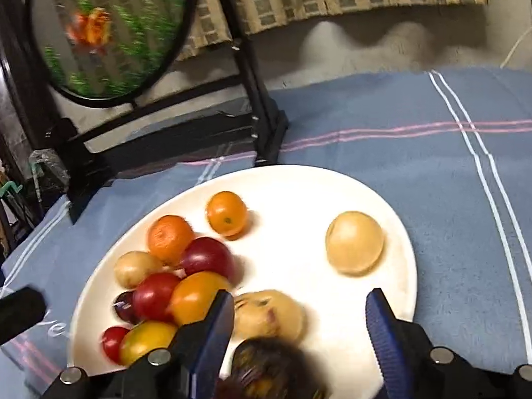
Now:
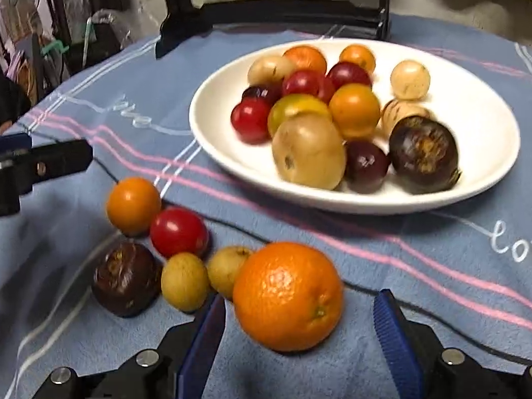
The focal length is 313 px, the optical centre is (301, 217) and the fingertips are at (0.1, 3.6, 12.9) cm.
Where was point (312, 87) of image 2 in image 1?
[159, 301]
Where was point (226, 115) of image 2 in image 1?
[100, 339]
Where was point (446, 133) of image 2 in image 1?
[286, 364]
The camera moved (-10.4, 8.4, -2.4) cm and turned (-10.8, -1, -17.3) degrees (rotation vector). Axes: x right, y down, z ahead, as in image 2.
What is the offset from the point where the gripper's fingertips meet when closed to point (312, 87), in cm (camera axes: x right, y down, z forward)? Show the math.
Match in image 1: (159, 301)
Lens distortion: too large to triangulate
Depth ≈ 21.1 cm
Right of the camera ≈ 0.8 cm
Down from the camera ≈ -9.3 cm
From the fingertips = (right, down, depth) - fingertips = (0.8, -9.3, 21.1) - (0.1, 3.6, 12.9) = (0.7, -12.9, 8.2) cm
Between the fingers? no
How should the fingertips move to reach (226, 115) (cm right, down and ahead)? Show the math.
Match in image 1: (100, 339)
Lens distortion: too large to triangulate
Depth ≈ 23.9 cm
Right of the camera ≈ -6.1 cm
Down from the camera ≈ -8.3 cm
From the fingertips = (right, down, depth) - fingertips = (-6.1, -8.3, 23.9) - (0.1, 3.6, 12.9) = (-6.2, -11.9, 11.0) cm
Between the fingers? no
